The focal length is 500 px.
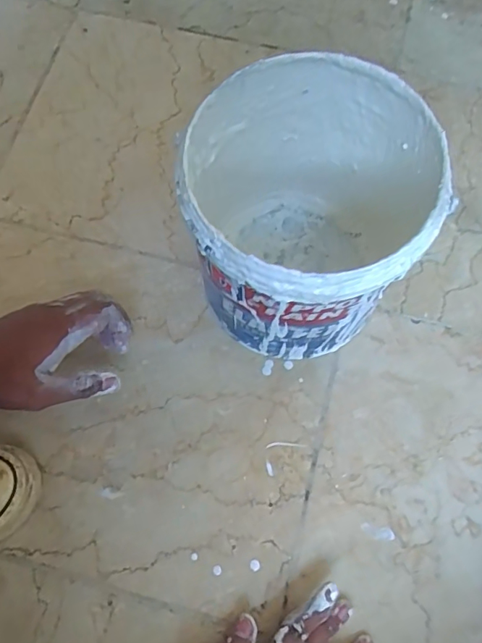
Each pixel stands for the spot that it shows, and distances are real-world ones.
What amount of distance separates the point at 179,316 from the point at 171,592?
0.243m

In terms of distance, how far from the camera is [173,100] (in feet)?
1.896

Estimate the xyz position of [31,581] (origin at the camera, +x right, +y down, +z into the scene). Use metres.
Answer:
(-0.176, 0.218, 0.420)

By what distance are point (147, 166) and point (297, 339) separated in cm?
26.6

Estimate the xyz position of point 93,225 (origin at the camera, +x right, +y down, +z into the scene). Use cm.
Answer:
(-15.5, -10.1, 52.9)

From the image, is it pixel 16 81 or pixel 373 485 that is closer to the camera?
pixel 373 485

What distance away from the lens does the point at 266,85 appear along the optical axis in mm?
374

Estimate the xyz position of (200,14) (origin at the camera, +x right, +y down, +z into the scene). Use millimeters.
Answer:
(-50, -377, 616)

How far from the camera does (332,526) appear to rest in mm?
432

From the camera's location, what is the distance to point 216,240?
31.4 cm

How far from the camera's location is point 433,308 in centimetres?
49.1

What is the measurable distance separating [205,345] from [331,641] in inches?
10.64

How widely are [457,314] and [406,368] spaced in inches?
3.01

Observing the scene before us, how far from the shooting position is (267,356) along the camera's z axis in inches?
18.83

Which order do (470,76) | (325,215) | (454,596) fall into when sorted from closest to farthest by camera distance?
(454,596) < (325,215) < (470,76)

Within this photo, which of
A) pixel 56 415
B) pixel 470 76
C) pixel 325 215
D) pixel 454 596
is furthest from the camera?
pixel 470 76

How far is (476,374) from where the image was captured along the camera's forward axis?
46.8 centimetres

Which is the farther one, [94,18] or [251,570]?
[94,18]

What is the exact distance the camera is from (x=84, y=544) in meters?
0.429

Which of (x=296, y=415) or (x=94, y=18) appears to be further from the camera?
(x=94, y=18)

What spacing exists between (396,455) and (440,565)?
0.307ft

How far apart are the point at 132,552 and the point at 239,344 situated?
0.674 ft

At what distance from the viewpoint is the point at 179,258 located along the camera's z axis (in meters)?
0.514
